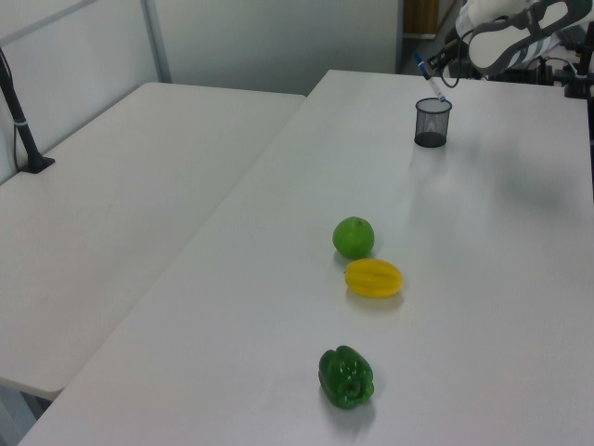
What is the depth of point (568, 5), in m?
0.96
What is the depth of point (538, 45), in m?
1.13
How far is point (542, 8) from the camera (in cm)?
99.5
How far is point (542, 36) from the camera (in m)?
1.01
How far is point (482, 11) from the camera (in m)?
1.17
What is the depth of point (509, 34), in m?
1.05
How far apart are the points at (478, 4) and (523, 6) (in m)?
0.10
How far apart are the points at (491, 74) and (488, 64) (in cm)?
3.4
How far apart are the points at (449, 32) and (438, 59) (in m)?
0.06
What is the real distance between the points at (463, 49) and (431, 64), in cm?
8.2
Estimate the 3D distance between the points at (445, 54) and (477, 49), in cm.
20.5
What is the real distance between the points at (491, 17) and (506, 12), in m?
0.03
